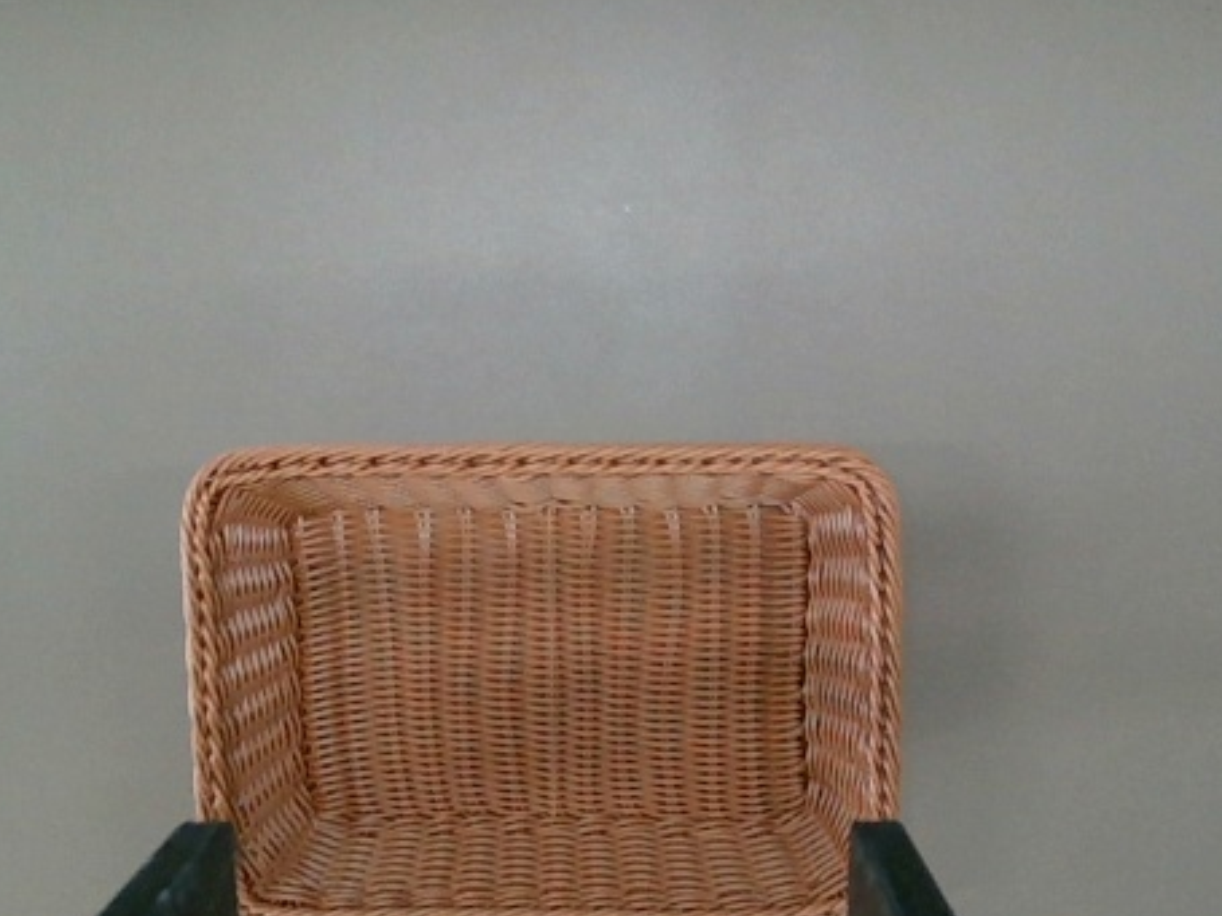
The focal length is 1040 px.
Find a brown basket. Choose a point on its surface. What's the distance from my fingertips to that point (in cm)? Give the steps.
Where the fingertips would meet: pixel (544, 845), depth ≈ 16.4 cm
Brown basket: pixel (514, 689), depth ≈ 55.9 cm
Ahead = object depth - fingertip depth = 55.9 - 16.4 = 39.5 cm
Right of the fingertips ≈ -4.1 cm
Down from the fingertips ≈ 6.5 cm
Total distance = √(ahead² + right² + down²) = √(39.5² + (-4.1)² + 6.5²) = 40.2 cm
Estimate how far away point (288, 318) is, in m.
0.552
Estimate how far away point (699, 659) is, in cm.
55.6
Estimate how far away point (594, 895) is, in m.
0.522
